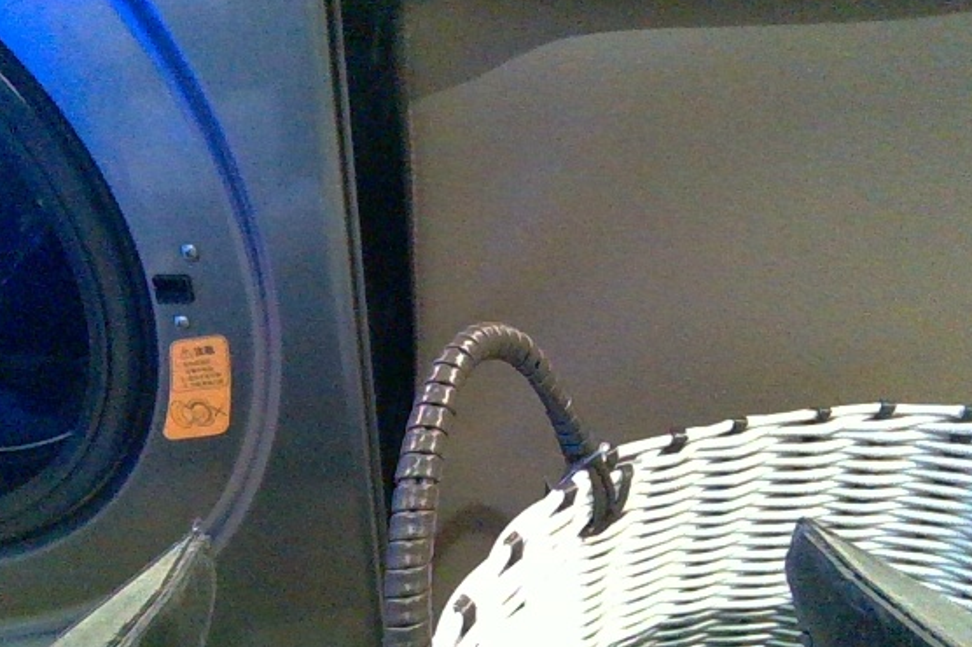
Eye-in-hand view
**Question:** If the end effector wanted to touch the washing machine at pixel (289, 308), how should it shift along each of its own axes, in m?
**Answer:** left 0.08 / down 0.07 / forward 0.24

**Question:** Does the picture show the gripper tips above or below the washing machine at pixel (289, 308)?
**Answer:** Below.

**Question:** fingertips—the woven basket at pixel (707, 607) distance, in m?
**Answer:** 0.30

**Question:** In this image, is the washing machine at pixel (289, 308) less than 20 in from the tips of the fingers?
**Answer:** Yes.

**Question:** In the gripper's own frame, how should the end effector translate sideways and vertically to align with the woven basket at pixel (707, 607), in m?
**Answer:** right 0.14 / down 0.21

